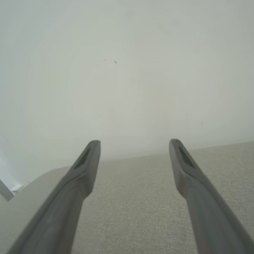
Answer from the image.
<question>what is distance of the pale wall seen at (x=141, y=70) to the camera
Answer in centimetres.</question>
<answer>50.4</answer>
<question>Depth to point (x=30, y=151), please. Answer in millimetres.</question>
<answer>874</answer>
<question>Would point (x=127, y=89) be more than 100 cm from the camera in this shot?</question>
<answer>No</answer>
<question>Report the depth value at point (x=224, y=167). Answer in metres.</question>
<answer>0.276</answer>
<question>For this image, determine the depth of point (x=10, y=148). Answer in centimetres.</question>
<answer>93.0</answer>
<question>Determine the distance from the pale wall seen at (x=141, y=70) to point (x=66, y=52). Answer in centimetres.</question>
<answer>25.4</answer>
